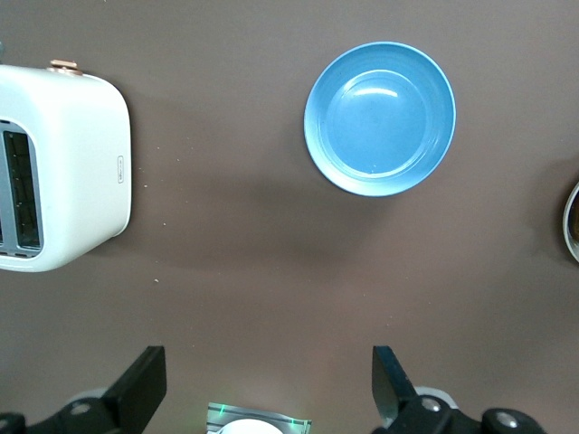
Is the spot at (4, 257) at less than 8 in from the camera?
No
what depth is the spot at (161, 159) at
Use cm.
Depth: 51.6 cm.
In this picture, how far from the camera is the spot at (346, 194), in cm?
Approximately 51.9 cm.
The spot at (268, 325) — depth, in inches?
I'd estimate 23.4 in.
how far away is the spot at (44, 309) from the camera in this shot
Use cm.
Estimated at 60.6 cm.
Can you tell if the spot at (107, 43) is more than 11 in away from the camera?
Yes
